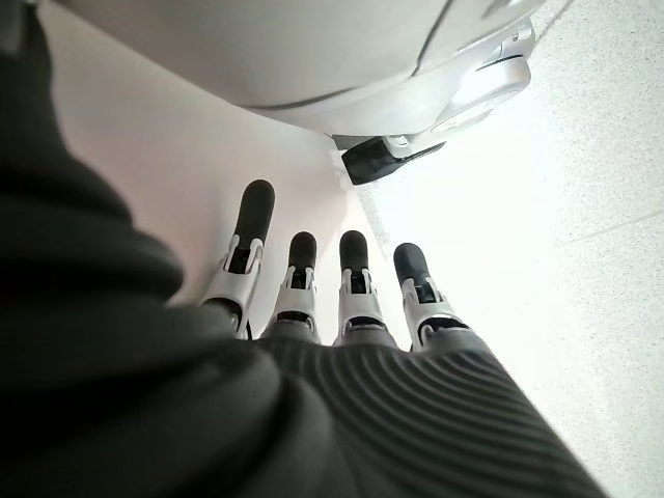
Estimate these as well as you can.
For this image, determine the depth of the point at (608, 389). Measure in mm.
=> 505 millimetres
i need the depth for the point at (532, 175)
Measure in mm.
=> 488 millimetres
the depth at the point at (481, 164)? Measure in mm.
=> 506 millimetres
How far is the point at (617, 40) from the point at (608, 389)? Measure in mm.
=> 536 millimetres
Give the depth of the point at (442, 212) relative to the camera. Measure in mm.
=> 539 millimetres
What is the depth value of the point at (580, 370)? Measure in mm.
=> 513 millimetres
